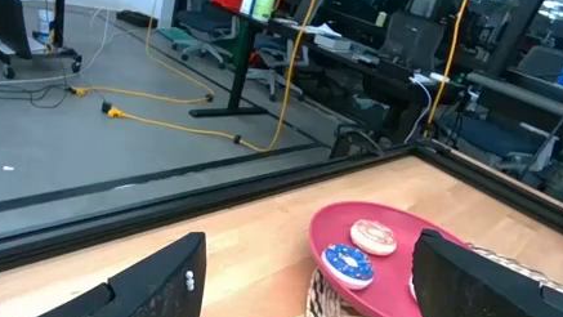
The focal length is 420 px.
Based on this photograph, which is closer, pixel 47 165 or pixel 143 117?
pixel 47 165

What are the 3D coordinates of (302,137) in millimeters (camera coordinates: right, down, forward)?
(159, -164, 3337)

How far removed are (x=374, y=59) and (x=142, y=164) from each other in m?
1.364

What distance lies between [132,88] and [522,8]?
276.1 centimetres

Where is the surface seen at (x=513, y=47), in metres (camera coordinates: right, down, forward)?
(0.595, -0.285, 1.093)

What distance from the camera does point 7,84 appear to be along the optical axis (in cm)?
261.2

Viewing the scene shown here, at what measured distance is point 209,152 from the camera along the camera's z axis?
2579mm

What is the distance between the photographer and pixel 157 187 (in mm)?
2046

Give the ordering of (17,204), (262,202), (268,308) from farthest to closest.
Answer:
(17,204), (262,202), (268,308)

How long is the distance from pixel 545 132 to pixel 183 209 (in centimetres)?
89.7

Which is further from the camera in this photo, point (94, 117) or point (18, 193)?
point (94, 117)

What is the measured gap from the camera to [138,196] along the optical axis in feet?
6.322

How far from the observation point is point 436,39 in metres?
2.909

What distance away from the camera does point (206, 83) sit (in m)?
3.822

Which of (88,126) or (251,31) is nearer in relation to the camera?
(88,126)

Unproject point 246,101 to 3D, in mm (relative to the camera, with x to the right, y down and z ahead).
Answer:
(-300, -481, 3571)

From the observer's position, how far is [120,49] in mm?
3975

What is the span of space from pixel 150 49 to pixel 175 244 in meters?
4.537

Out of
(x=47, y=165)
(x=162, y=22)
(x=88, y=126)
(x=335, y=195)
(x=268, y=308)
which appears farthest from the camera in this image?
(x=162, y=22)

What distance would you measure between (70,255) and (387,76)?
1.966 m

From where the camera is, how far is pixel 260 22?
2508mm

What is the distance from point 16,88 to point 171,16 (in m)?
2.500

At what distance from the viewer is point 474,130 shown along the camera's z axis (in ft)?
7.301
